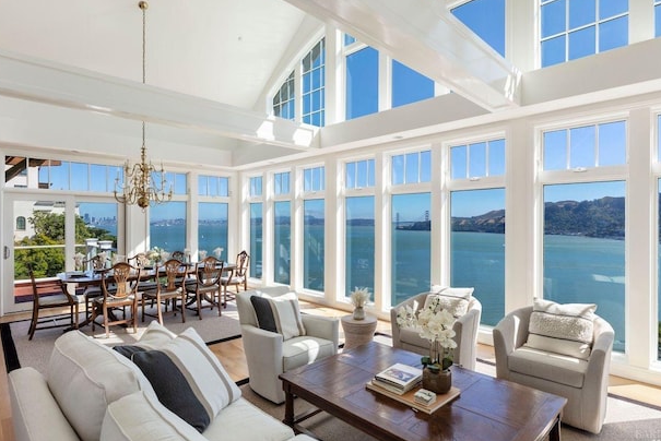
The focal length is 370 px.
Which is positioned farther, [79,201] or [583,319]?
[79,201]

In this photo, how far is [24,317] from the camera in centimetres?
609

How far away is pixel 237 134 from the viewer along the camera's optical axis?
16.5 ft

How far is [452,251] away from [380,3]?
12.8 feet

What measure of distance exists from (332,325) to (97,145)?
5.69m

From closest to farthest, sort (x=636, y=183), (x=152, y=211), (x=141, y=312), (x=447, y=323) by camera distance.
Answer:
1. (x=447, y=323)
2. (x=636, y=183)
3. (x=141, y=312)
4. (x=152, y=211)

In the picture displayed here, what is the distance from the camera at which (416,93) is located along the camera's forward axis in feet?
17.7

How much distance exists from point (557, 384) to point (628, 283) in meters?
1.79

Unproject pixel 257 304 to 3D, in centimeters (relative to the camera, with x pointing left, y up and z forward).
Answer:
(70, -80, 349)

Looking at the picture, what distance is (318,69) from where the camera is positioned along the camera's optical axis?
22.8ft

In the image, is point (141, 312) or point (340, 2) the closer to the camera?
point (340, 2)

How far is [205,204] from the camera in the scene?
347 inches

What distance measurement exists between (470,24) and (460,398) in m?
4.62

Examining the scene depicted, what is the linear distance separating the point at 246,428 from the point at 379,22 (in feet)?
8.03

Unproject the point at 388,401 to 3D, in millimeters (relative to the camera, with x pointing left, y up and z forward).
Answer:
(-367, -1148, 2310)

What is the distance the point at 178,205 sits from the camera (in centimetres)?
846

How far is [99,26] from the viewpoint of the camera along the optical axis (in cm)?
539

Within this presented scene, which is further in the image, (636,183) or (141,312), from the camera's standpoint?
(141,312)

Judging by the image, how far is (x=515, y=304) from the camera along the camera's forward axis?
454 cm

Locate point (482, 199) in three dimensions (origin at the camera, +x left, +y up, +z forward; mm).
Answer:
(-2070, 290, 4967)

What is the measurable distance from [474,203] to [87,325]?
6036 millimetres

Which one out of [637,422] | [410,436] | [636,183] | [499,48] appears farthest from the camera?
[499,48]

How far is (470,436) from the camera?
1.93m
